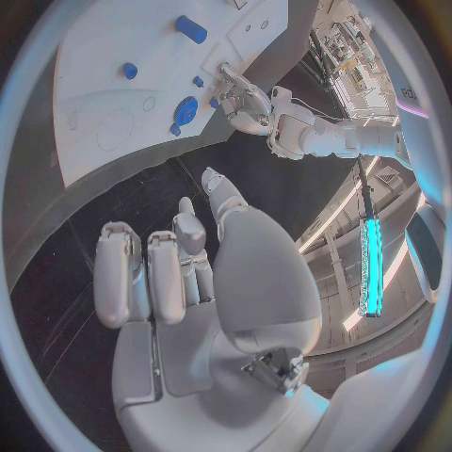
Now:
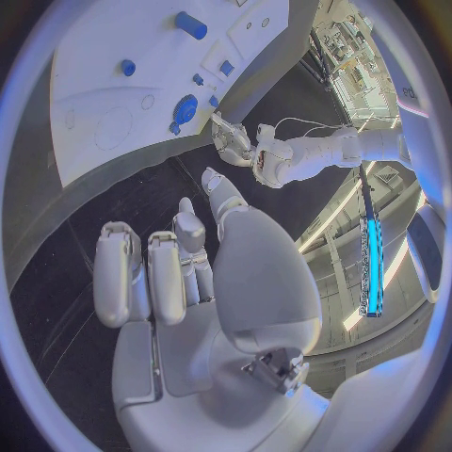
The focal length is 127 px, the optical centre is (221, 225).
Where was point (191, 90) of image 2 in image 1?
[191, 92]
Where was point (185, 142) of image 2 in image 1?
[185, 143]
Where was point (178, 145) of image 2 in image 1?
[179, 146]
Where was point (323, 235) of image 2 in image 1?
[323, 236]
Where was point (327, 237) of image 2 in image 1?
[327, 238]
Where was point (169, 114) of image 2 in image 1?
[169, 115]
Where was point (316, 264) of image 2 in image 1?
[317, 264]
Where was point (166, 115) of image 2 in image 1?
[166, 116]
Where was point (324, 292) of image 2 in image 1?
[324, 292]
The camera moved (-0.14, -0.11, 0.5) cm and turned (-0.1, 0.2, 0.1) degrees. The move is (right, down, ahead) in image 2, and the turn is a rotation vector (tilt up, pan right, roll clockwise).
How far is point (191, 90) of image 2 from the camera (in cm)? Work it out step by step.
Match in image 1: (191, 92)
Lens distortion: too large to triangulate
Depth: about 19.9 cm
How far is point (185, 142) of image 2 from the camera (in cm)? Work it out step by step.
Match in image 1: (185, 143)
Lens distortion: too large to triangulate
Depth: about 37.1 cm
